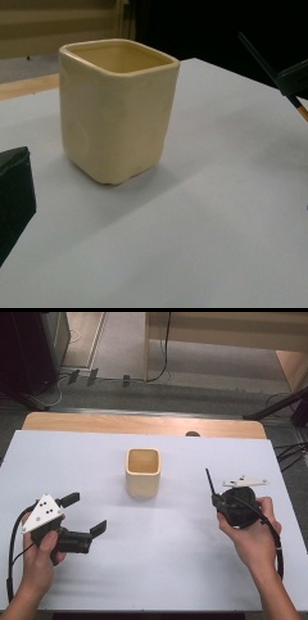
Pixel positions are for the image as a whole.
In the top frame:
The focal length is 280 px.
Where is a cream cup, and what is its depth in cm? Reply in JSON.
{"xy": [118, 108], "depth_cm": 21.1}
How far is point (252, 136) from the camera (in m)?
0.377
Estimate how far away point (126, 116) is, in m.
0.217
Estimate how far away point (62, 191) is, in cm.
25.4
